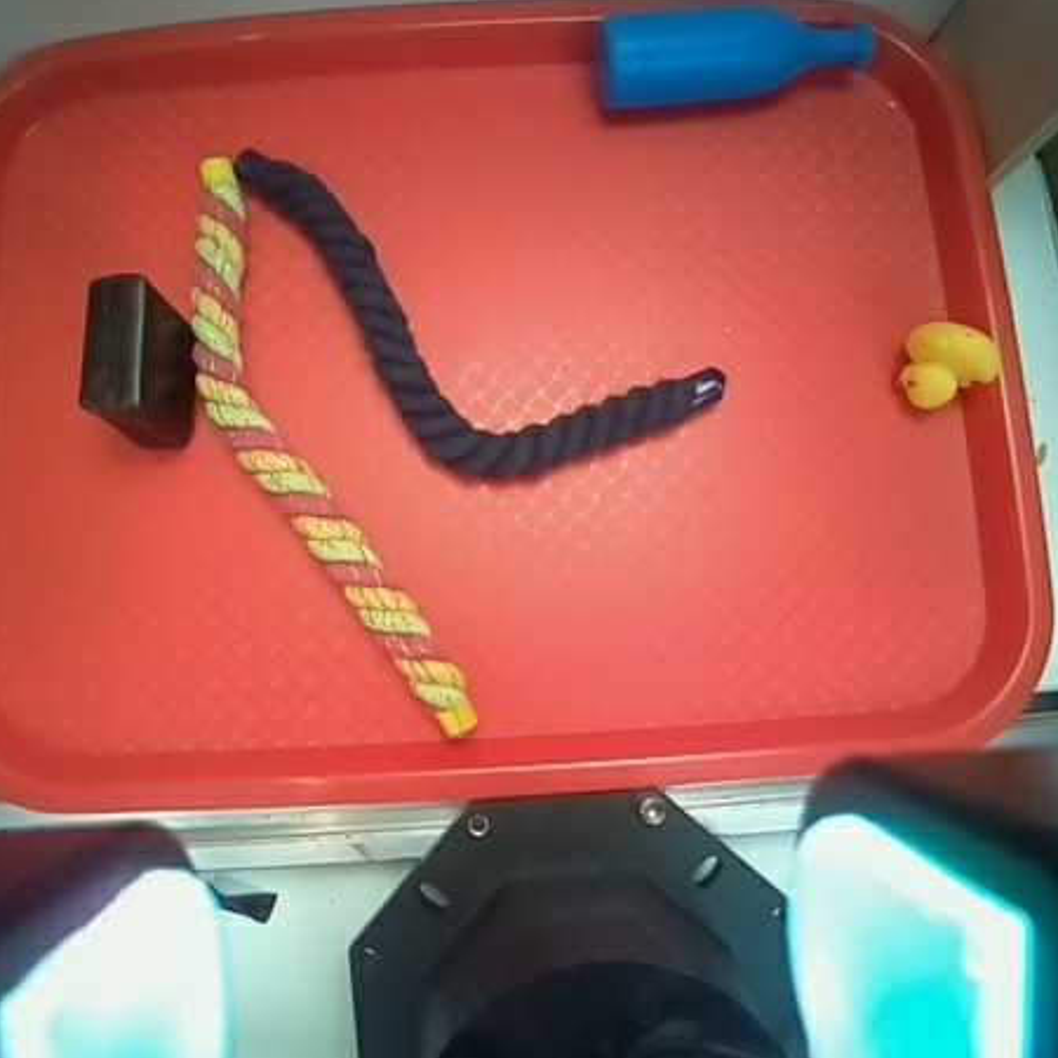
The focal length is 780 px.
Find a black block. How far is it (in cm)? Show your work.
Pixel: (139, 358)
Endpoints: (83, 362), (191, 362)
Size in pixels = 191 - 83 = 108 px
Real size: about 3.8 cm
Depth = focal length * real size / size in pixels = 780 * 3.8 / 108 = 27.4 cm
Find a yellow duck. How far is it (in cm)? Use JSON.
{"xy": [946, 363], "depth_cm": 28.2}
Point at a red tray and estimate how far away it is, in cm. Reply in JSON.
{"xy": [741, 600], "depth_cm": 28.9}
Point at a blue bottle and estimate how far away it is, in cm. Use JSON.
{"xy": [718, 59], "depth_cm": 28.7}
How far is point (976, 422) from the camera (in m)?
0.292
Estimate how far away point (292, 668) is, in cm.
28.4
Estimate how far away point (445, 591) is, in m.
0.287
